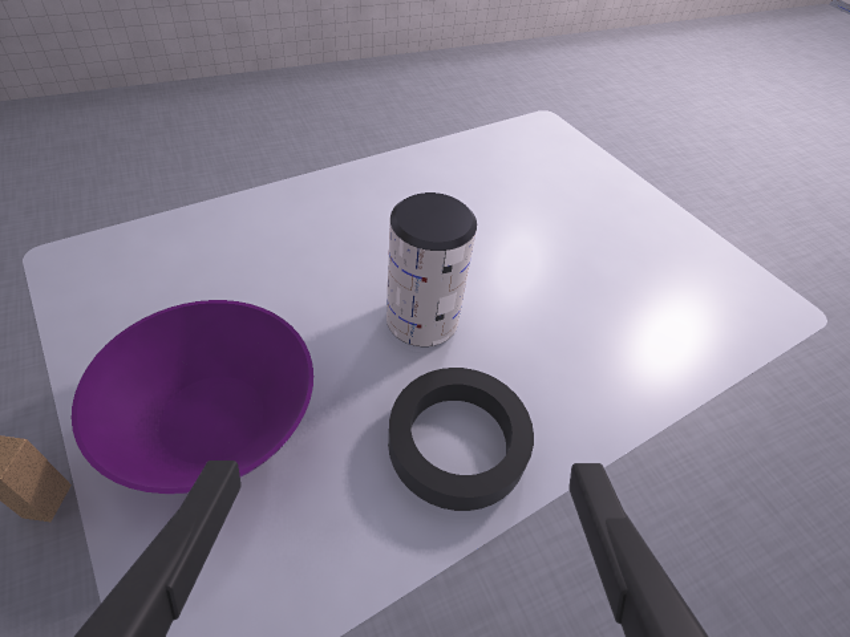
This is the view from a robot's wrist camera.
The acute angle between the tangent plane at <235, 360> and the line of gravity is 47°.
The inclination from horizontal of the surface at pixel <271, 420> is 43°.
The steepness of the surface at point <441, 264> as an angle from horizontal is 90°.
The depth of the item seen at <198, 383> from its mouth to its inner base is 5 centimeters.
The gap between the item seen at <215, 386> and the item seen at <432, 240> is 8 centimeters.
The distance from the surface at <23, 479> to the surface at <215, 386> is 14 centimeters.
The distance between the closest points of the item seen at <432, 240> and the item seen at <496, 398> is 4 centimeters.
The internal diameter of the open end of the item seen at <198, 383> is 15 centimeters.
